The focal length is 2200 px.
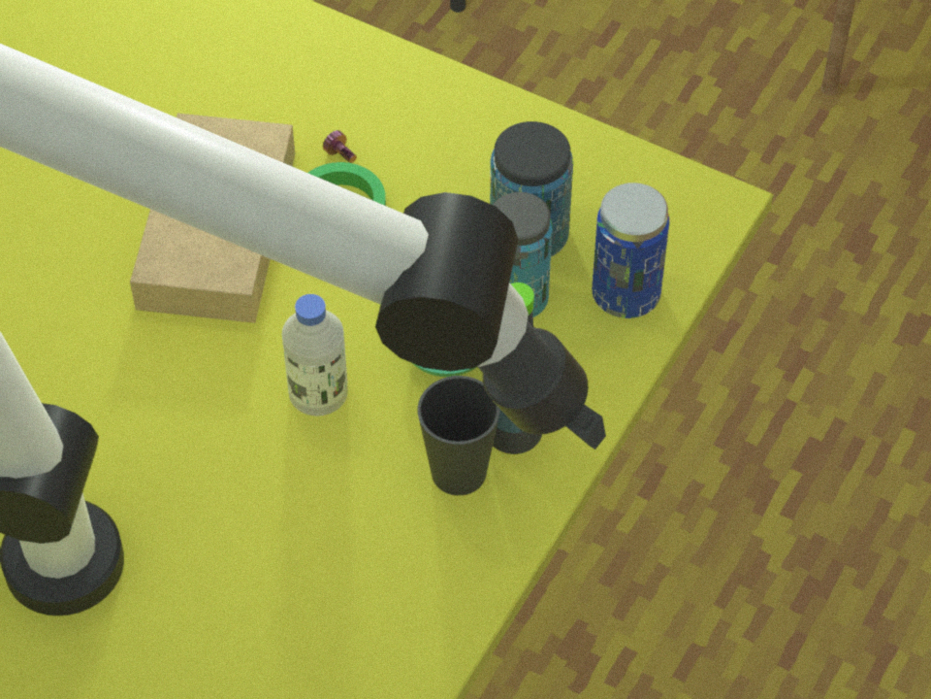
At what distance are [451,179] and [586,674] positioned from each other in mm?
963

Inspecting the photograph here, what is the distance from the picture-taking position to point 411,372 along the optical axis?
231.5cm

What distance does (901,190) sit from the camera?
3668 millimetres

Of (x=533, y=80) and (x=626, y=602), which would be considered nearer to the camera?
(x=626, y=602)

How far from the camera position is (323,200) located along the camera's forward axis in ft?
5.20

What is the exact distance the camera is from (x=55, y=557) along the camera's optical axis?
2101 mm

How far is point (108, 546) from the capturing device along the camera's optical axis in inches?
84.71

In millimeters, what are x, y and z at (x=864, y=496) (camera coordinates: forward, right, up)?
(3321, 602, -222)

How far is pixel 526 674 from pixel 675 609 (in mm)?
243

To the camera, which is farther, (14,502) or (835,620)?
(835,620)

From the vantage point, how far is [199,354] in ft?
7.64

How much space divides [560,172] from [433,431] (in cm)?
30.8

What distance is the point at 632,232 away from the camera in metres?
2.24

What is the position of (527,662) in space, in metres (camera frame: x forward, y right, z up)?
(3.159, 0.088, -0.449)

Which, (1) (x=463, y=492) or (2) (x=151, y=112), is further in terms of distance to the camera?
(1) (x=463, y=492)

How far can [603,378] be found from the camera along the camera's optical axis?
231.0 centimetres

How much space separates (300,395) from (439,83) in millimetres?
480
